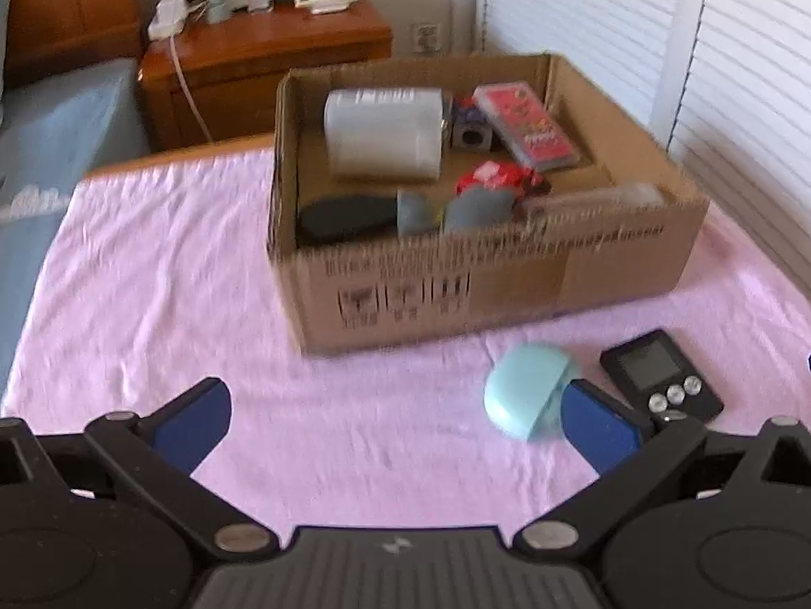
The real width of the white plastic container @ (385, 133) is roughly 8.4 cm.
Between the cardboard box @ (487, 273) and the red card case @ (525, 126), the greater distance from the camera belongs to the red card case.
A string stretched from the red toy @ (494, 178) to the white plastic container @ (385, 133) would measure 8.2 cm.
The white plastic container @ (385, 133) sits 35.7 cm from the camera.
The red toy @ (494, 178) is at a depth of 33.4 cm.
